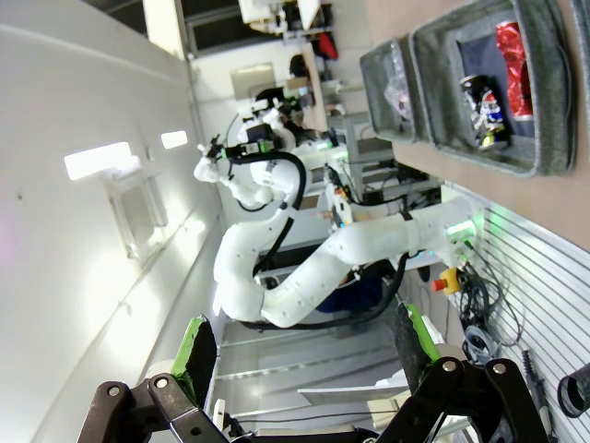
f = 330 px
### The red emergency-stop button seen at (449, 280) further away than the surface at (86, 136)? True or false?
False

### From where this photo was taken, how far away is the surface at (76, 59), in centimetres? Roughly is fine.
About 209 cm.

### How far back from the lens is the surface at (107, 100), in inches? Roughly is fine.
I'd say 101 in.

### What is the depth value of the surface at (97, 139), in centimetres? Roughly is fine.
I'd estimate 239 cm.

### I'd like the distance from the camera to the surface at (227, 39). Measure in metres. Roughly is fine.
Estimated at 4.86 m.

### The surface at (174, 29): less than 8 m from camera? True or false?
True

